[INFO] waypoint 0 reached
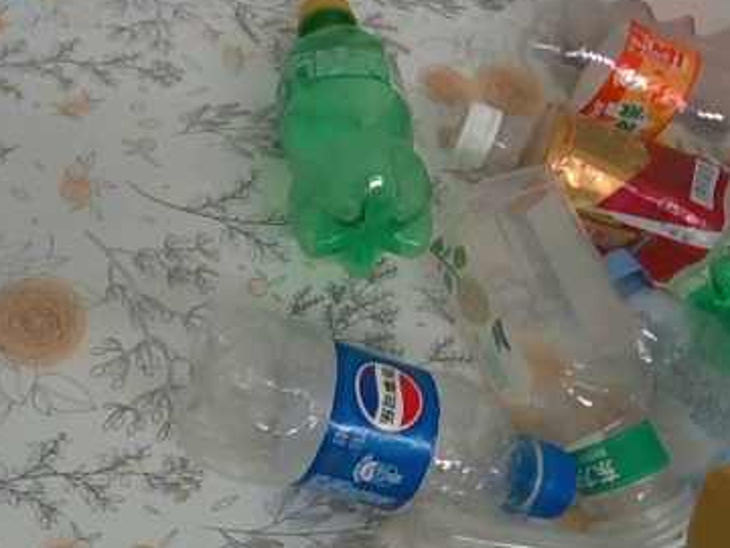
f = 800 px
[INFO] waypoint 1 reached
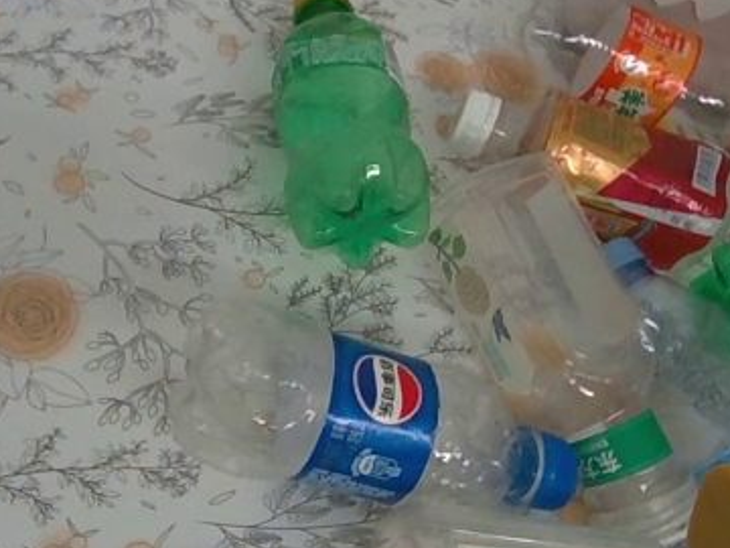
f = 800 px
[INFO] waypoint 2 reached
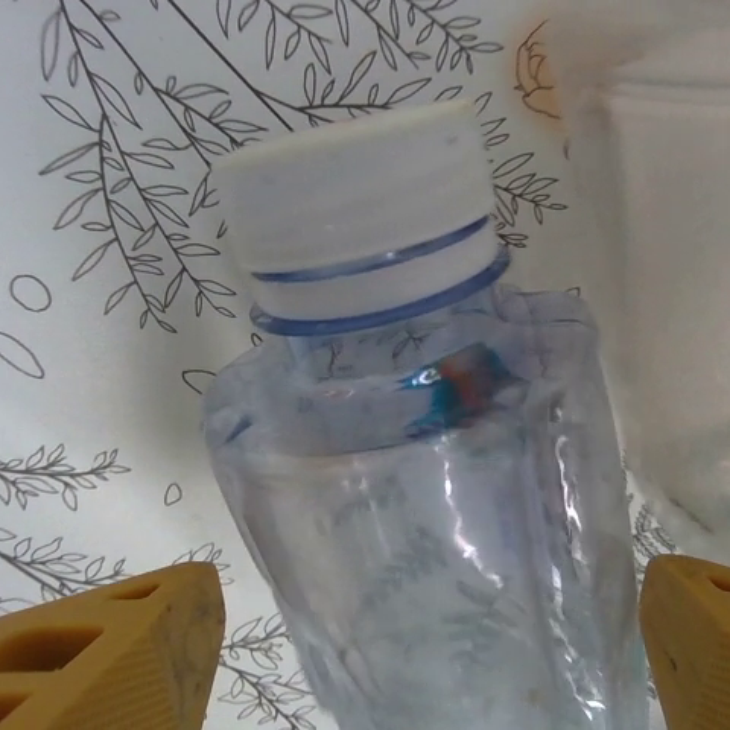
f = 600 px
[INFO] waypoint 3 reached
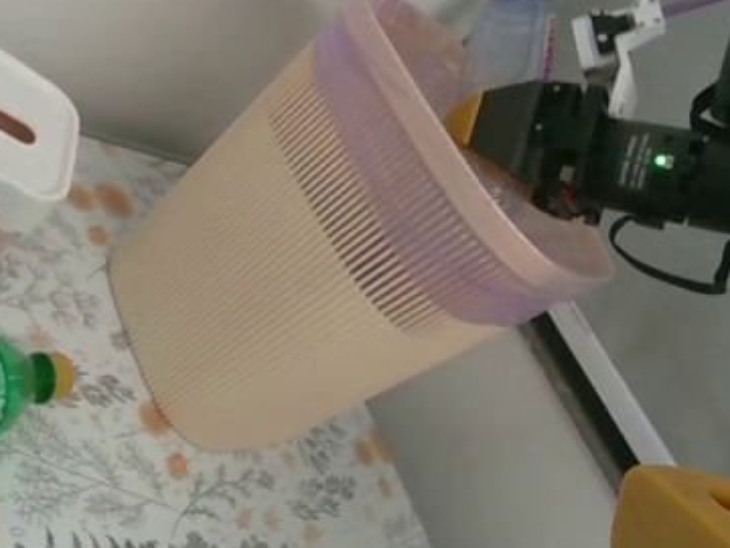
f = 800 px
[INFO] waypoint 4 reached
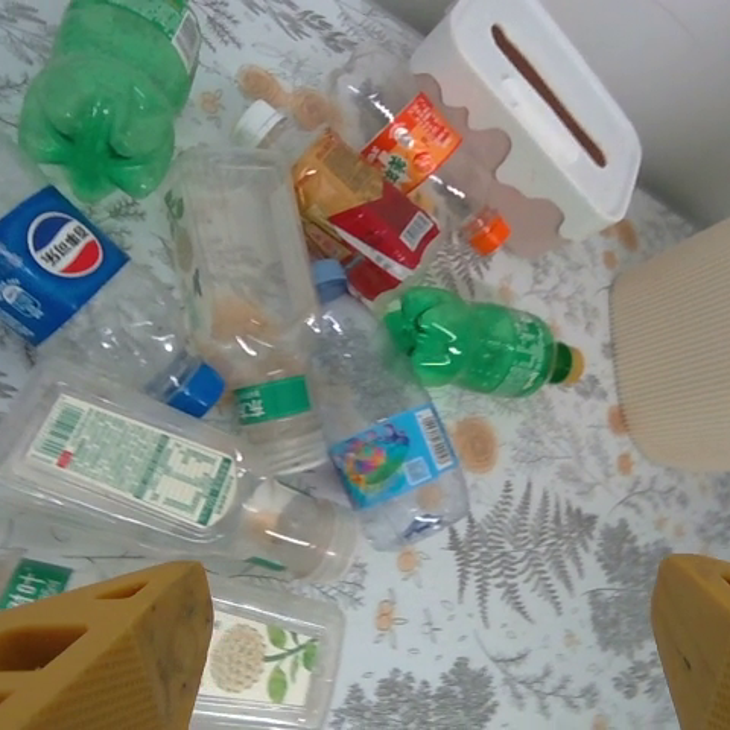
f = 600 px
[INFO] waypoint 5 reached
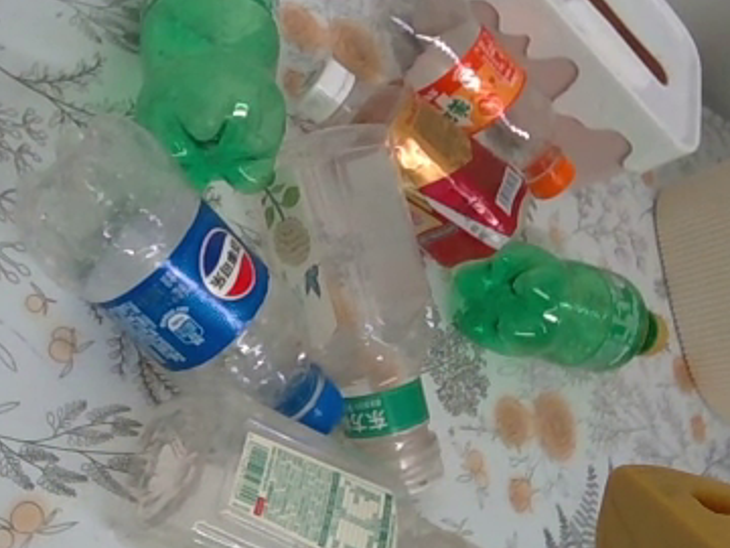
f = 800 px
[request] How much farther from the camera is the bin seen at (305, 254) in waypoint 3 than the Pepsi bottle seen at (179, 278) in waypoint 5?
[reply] 23.9 centimeters
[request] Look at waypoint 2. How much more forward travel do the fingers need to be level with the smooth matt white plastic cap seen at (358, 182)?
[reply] 2.7 centimeters
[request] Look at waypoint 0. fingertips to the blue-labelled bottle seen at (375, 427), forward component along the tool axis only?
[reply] 15.0 centimeters
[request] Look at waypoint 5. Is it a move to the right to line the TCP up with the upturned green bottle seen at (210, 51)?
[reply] No
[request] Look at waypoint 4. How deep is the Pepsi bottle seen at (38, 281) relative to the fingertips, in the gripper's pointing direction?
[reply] 15.0 centimeters
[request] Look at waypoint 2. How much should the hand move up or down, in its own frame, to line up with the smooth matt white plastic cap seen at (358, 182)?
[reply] Up 5.7 centimeters
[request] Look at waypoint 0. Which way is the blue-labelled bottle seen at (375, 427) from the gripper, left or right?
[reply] Right
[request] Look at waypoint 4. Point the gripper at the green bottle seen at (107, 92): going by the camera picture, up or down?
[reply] Up
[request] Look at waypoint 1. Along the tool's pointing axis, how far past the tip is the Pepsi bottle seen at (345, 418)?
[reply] 14.6 centimeters
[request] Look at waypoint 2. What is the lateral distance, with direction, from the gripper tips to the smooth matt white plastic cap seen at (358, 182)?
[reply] Left 1.2 centimeters
